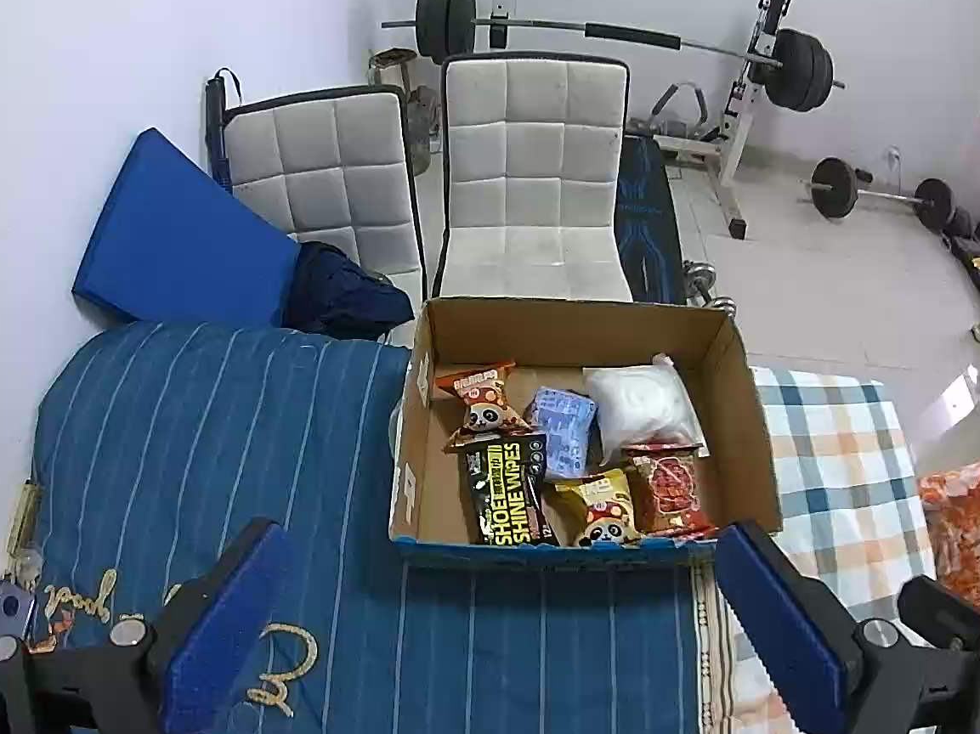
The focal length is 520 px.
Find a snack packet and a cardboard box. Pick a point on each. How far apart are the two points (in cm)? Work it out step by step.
Snack packet: pixel (490, 418), depth ~ 51.2 cm
Cardboard box: pixel (551, 341), depth ~ 56.2 cm
Gap across the image ~ 10.1 cm
Depth gap = 56.2 - 51.2 = 5.0 cm
Total distance = sqrt(gap across the image**2 + depth gap**2) = sqrt(10.1**2 + 5.0**2) = 11.3 cm
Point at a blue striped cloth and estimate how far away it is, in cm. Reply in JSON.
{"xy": [480, 732], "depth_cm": 38.1}
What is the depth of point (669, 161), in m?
2.087
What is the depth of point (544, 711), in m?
0.394
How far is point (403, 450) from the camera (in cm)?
44.0
